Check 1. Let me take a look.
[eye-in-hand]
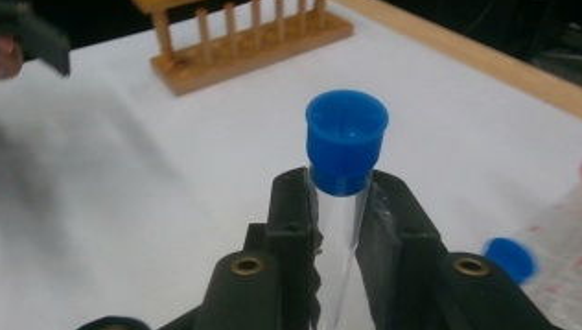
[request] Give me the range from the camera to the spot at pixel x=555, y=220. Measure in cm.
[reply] 18.0 cm or so.
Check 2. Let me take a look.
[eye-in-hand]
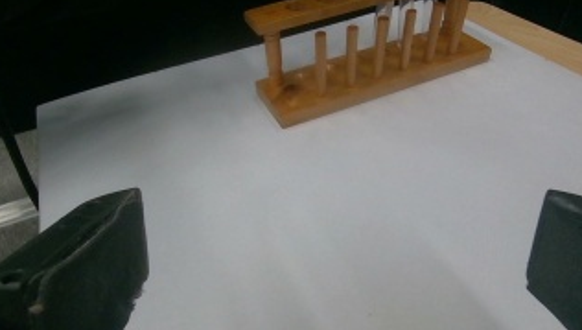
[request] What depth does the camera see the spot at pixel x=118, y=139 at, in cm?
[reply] About 37.2 cm.
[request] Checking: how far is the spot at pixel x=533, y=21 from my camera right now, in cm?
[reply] Maybe 133.1 cm.
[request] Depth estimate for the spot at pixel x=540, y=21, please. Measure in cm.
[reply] I'd estimate 131.6 cm.
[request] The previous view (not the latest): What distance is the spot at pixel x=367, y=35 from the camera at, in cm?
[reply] It's roughly 51.1 cm from the lens.
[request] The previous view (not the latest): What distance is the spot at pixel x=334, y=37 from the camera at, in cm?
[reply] I'd say 49.3 cm.
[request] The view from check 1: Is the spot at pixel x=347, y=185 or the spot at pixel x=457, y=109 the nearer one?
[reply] The spot at pixel x=347, y=185.
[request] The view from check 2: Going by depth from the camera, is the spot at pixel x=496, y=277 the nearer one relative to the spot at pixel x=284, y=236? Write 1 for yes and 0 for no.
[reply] 1
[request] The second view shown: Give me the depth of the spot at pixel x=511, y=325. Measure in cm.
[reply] I'd estimate 21.6 cm.
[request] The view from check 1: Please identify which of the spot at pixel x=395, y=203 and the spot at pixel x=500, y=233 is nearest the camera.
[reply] The spot at pixel x=395, y=203, it seems.
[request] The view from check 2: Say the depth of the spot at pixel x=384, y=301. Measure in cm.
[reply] The depth is 23.3 cm.
